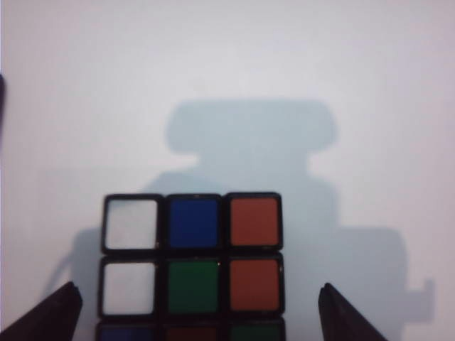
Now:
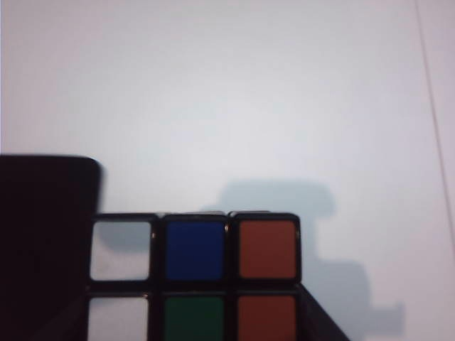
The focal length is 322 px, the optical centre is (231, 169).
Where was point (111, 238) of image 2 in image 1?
moved
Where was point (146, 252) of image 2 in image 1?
moved
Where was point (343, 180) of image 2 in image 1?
[373, 104]
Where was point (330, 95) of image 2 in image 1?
out of view
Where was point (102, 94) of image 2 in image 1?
out of view
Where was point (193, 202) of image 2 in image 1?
[150, 138]
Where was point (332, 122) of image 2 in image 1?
[361, 14]
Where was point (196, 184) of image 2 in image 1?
[154, 111]
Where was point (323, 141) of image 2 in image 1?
[347, 43]
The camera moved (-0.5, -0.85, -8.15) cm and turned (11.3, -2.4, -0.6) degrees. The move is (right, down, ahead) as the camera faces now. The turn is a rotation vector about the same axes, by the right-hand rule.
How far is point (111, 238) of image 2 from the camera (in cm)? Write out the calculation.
Same point in image 1: it moved, so can't triangulate
Estimated depth ~ 9.1 cm
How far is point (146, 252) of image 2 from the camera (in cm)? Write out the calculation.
Same point in image 1: it moved, so can't triangulate
Estimated depth ~ 9.0 cm
